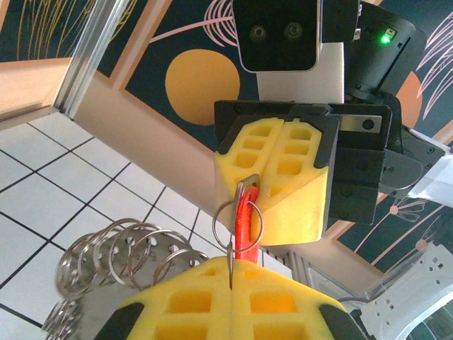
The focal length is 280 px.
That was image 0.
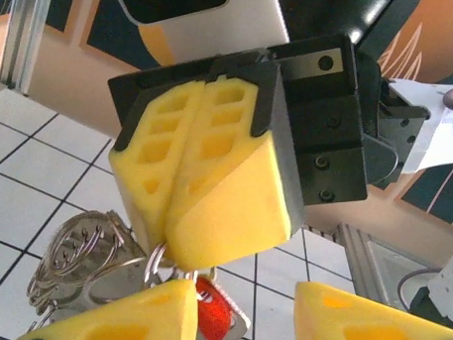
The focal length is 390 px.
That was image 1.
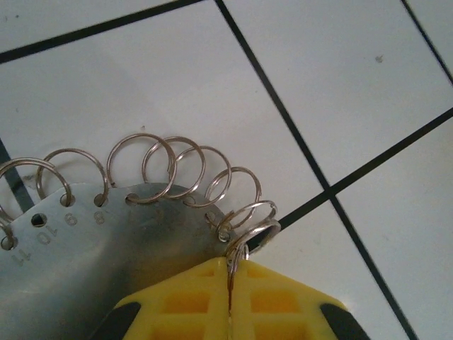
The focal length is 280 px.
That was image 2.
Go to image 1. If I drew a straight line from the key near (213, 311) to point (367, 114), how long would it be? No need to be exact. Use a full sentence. The key near (213, 311) and point (367, 114) sit about 0.17 meters from each other.
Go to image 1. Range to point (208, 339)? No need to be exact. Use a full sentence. The distance between the lens and point (208, 339) is 0.11 meters.
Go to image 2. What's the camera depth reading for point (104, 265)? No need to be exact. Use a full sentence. From where the picture was taken, point (104, 265) is about 0.09 meters away.
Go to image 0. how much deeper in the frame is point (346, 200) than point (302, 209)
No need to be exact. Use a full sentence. Measured from the camera, point (346, 200) sits behind point (302, 209) by 0.05 meters.
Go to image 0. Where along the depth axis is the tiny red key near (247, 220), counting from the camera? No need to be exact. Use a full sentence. The tiny red key near (247, 220) lies at roughly 0.10 meters from the camera.
